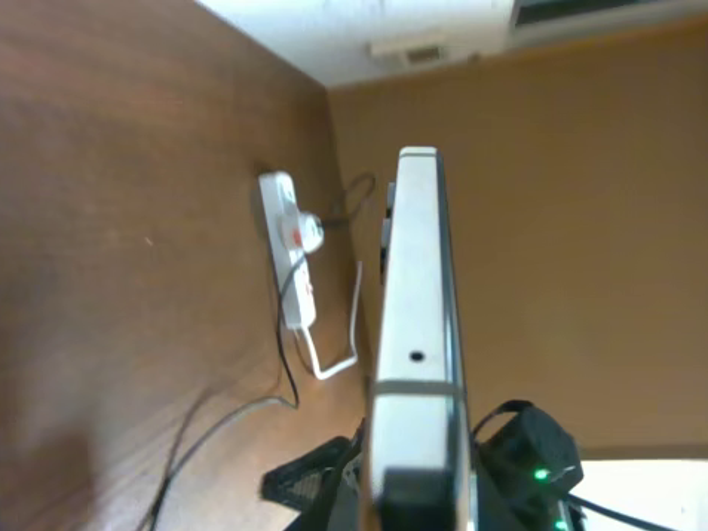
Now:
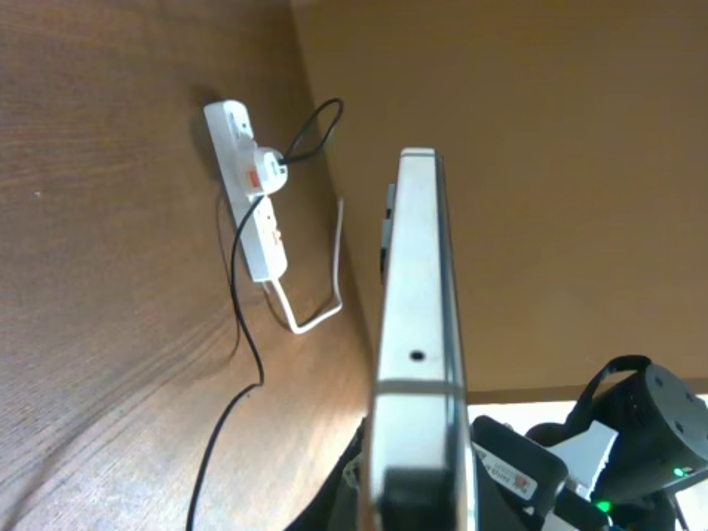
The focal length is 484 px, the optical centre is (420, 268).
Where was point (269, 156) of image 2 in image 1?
[310, 219]
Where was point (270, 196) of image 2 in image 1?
[306, 255]
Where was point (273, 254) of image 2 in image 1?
[306, 304]
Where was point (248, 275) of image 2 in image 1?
[284, 321]
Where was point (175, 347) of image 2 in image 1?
[227, 376]
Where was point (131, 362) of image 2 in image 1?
[196, 383]
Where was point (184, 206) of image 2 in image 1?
[241, 259]
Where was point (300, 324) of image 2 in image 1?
[322, 369]
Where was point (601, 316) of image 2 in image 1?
[598, 379]
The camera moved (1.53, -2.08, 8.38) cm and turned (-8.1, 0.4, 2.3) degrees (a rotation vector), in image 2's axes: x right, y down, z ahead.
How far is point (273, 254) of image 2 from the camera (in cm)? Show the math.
In image 1: (306, 304)
Lens distortion: small
With the camera's turn undone = (306, 304) rotated by (8.1, -0.4, -2.3) degrees = (303, 240)
Disparity in x = 303 - 273 = 30 px
Pixels from centre = 303 - 420 = -117 px
Depth = (focal length · move right - pixels from centre · move ahead) / disparity = (484 · 1.53 - (-117) · 8.38) / 30 = (740.52 - (-980.46)) / 30 = 1720.98 / 30 = 57.4 cm
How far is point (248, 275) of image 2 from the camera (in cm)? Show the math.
In image 1: (284, 321)
Lens distortion: small
With the camera's turn undone = (284, 321) rotated by (8.1, -0.4, -2.3) degrees = (282, 258)
Disparity in x = 282 - 248 = 34 px
Pixels from centre = 282 - 420 = -138 px
Depth = (focal length · move right - pixels from centre · move ahead) / disparity = (484 · 1.53 - (-138) · 8.38) / 34 = (740.52 - (-1156.44)) / 34 = 1896.96 / 34 = 55.8 cm
